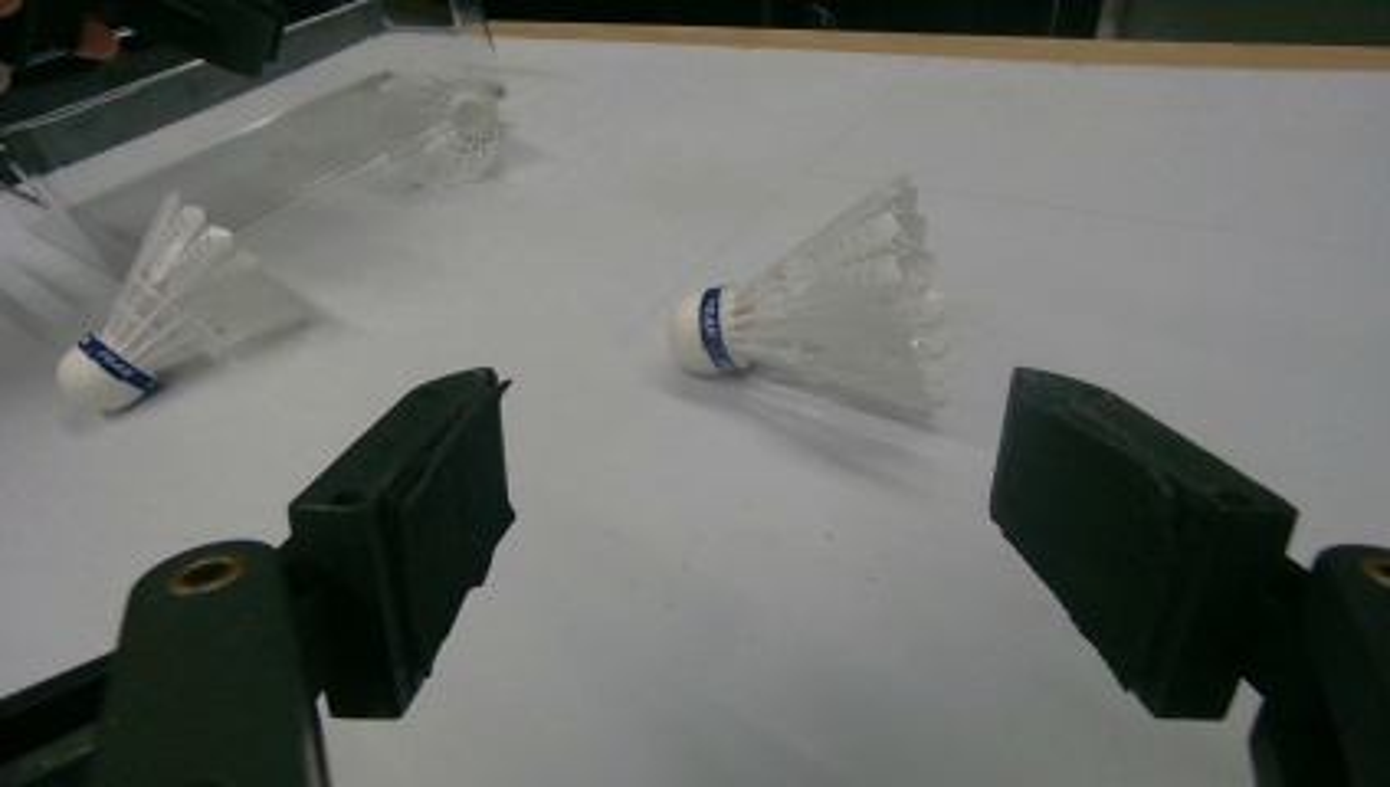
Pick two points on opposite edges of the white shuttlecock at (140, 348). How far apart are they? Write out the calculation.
Actual span ≈ 7.6 cm
Edges: (85, 404), (238, 251)
Span in the image = √((238 - 85)² + (404 - 251)²) = 216 px
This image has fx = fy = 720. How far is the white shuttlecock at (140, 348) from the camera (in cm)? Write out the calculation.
Depth = focal length × actual span / span in the image = 720 × 7.6 / 216 = 25.3 cm
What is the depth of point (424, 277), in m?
0.30
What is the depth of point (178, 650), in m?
0.05
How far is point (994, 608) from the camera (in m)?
0.15
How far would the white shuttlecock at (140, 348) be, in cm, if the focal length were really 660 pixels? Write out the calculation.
Depth = focal length × actual span / span in the image = 660 × 7.6 / 216 = 23.2 cm
